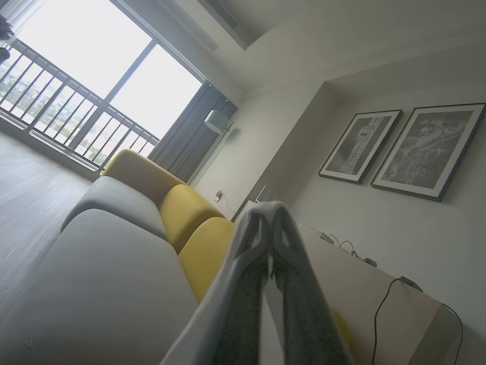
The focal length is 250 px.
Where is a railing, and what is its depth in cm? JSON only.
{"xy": [62, 112], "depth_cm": 301.0}
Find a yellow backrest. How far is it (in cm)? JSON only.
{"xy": [203, 254], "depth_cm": 137.4}
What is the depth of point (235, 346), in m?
0.056
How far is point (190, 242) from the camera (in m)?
1.588
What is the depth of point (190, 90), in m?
3.698
